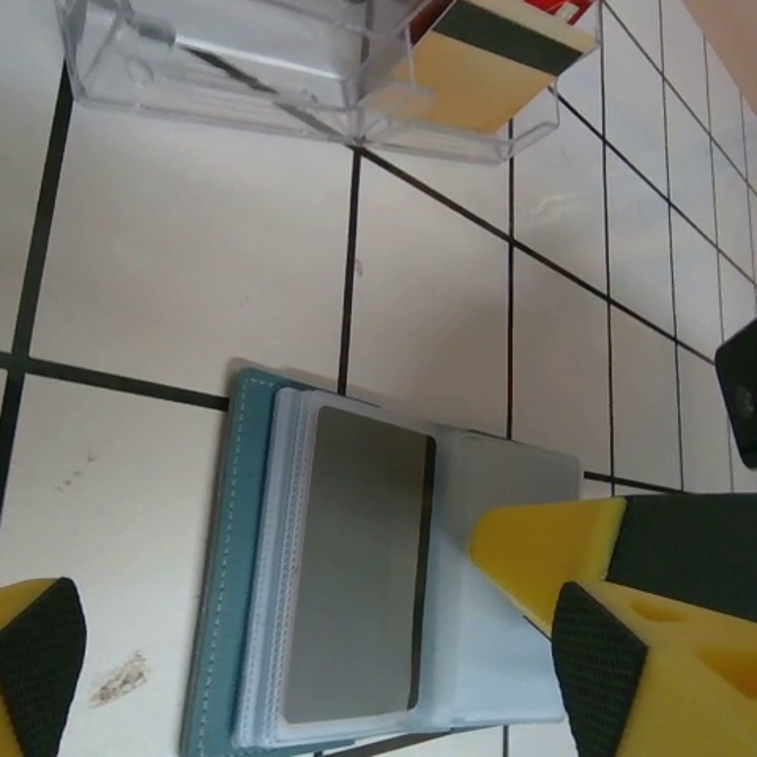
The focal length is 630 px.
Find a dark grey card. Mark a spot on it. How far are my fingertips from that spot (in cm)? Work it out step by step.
Where the fingertips would meet: pixel (318, 609), depth ≈ 9.4 cm
Dark grey card: pixel (355, 637), depth ≈ 18.1 cm
Ahead = object depth − fingertip depth = 18.1 − 9.4 = 8.7 cm
Right of the fingertips ≈ 1.2 cm
Down from the fingertips ≈ 4.0 cm
Distance = √(ahead² + right² + down²) = √(8.7² + 1.2² + 4.0²) = 9.7 cm
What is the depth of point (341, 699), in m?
0.175
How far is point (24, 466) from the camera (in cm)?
13.7
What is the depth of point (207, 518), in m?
0.166
